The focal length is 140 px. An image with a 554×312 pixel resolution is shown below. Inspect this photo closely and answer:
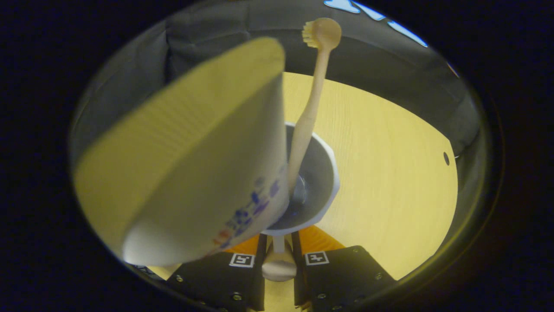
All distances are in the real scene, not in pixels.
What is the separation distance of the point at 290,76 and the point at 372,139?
0.299 m

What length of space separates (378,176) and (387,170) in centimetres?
3.1

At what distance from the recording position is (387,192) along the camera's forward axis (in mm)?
188

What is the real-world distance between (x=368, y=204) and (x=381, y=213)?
0.119ft

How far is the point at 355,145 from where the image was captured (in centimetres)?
22.9

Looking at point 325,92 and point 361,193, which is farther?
point 325,92

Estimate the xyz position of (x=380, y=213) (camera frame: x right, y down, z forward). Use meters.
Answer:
(0.175, 0.082, 0.176)

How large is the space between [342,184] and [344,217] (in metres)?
0.058

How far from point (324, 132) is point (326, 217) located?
0.168m

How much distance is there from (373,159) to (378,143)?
5.1 centimetres

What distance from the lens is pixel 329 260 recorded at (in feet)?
0.205

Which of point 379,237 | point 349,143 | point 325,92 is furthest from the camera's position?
point 325,92

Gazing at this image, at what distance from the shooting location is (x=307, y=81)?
1.057 feet

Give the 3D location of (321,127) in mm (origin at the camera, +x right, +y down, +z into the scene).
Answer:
(91, -91, 250)

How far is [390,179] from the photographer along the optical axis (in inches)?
7.72

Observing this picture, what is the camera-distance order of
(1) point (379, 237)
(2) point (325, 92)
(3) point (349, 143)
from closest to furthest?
(1) point (379, 237) → (3) point (349, 143) → (2) point (325, 92)

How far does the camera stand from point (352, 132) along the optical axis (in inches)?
9.50

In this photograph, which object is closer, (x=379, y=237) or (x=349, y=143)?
(x=379, y=237)

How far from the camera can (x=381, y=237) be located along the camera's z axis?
0.159m

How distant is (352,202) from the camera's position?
191 millimetres

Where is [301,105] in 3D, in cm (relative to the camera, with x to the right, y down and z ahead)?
(5.9, -15.7, 27.7)

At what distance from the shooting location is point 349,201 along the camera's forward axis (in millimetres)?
192

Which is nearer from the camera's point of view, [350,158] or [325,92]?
[350,158]
